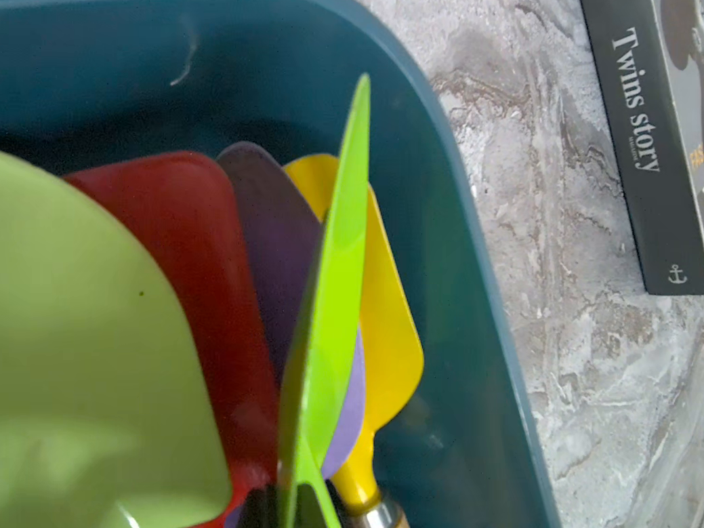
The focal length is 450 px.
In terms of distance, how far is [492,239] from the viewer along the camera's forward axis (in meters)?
0.253

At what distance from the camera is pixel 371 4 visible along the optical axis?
7.67 inches

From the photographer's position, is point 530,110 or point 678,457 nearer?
point 530,110

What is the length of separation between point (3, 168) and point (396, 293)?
0.097 m

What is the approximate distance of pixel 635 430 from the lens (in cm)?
37.3

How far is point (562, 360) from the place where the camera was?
29.9 cm

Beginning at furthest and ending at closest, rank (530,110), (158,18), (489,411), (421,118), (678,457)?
(678,457) → (530,110) → (489,411) → (421,118) → (158,18)

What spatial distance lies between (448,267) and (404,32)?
13.2 centimetres

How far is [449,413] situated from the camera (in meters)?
0.143

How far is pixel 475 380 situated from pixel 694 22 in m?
0.409

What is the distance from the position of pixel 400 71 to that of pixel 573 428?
0.884 feet

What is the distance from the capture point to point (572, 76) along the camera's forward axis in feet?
1.095

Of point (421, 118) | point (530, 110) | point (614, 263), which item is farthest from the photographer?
point (614, 263)

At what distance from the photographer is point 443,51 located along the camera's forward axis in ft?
0.754

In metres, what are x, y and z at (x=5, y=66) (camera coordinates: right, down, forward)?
(-0.054, -0.029, 0.063)

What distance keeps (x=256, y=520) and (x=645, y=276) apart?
0.402 meters

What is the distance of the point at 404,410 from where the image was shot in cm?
15.4

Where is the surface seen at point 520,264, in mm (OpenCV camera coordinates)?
(90, 0, 271)

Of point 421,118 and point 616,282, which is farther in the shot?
point 616,282

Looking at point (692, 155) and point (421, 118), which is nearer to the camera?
point (421, 118)

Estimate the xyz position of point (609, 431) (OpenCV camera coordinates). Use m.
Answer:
(0.167, 0.103, 0.340)

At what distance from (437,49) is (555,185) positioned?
0.126 meters

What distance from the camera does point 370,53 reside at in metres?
0.100
